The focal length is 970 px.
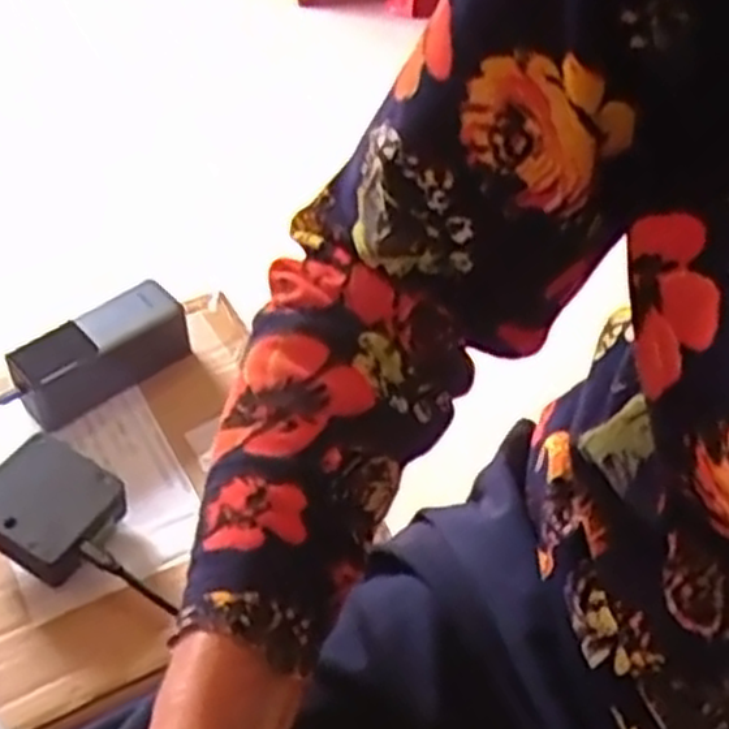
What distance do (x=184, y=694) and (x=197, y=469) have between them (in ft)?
1.44

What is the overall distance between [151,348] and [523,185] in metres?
0.47

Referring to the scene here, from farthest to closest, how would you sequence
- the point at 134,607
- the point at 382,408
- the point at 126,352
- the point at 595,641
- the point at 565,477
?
the point at 126,352
the point at 134,607
the point at 565,477
the point at 595,641
the point at 382,408

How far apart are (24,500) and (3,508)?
1.3 centimetres

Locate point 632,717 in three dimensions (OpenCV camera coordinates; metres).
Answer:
(0.102, 0.134, 0.375)

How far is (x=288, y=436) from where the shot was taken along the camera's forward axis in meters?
0.32

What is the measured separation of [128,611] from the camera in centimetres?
61.8

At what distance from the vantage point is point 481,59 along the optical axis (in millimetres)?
301

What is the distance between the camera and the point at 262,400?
331 mm

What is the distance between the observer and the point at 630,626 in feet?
1.17

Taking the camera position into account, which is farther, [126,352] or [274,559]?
[126,352]

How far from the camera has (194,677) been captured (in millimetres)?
267

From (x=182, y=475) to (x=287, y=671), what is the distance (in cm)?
41.2

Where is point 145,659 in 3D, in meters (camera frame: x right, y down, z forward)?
(-0.132, 0.177, 0.587)

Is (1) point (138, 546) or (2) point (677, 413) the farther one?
(1) point (138, 546)

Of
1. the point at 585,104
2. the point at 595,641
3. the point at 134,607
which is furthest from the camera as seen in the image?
the point at 134,607

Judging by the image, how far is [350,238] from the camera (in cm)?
35.0

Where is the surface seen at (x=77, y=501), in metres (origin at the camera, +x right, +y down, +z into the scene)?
(-0.183, 0.087, 0.618)

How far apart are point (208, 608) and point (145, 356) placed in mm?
475

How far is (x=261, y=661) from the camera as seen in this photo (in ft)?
0.92

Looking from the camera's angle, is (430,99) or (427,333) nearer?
(430,99)

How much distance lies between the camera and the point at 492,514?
0.47 meters

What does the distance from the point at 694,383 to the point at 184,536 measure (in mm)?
437
